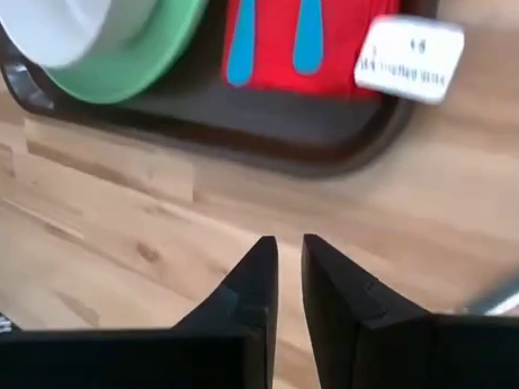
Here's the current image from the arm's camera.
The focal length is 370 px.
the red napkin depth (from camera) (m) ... 0.210
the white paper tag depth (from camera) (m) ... 0.190
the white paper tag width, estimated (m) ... 0.049
